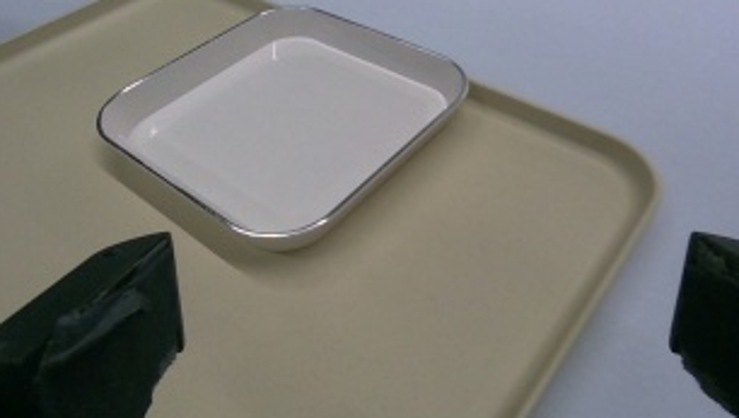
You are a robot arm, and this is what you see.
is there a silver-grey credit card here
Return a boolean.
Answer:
false
Tell me the distance from the viewpoint to the spot at pixel column 534, row 59.
Answer:
32.0 cm
Looking at this photo, what's the depth of the spot at pixel column 191, row 105?
Answer:
30.5 cm
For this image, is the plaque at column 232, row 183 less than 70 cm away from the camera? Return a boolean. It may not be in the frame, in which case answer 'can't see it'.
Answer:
can't see it
Checking: how far is the white dish at column 281, row 124 from my camera right now? It may not be in the frame, in which case answer 'can't see it'.
Answer:
28.7 cm
